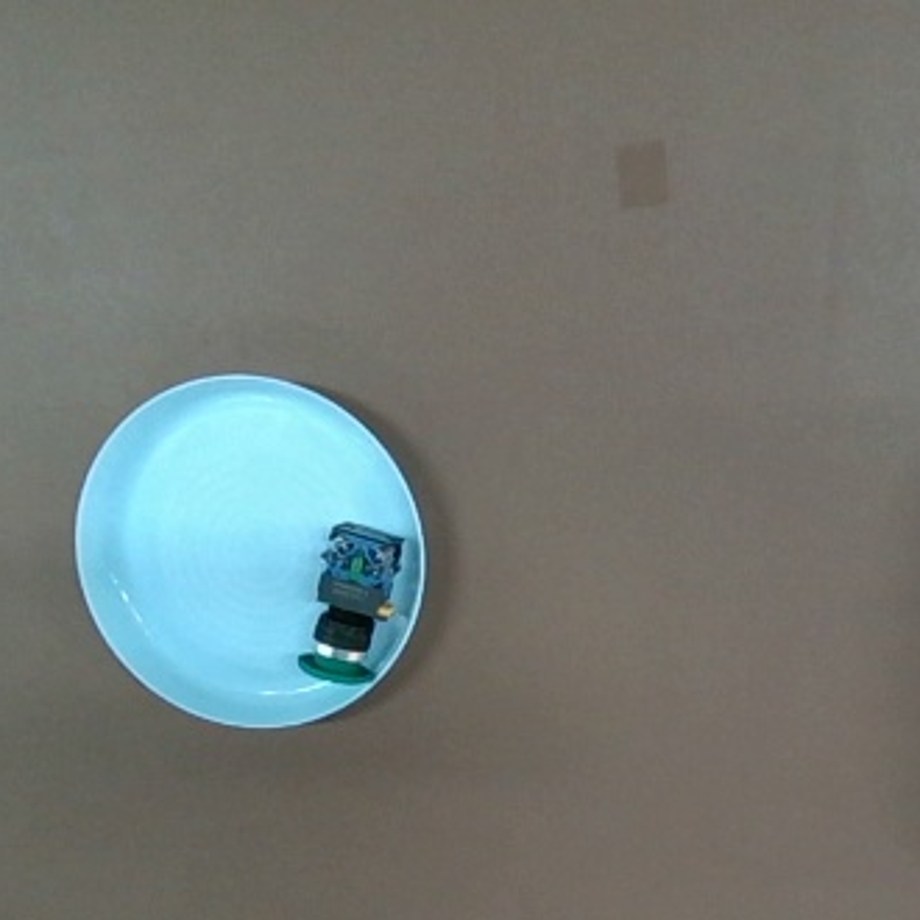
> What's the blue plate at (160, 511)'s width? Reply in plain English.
18.5 centimetres, roughly.
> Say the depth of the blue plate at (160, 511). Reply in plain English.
The depth is 57.3 centimetres.
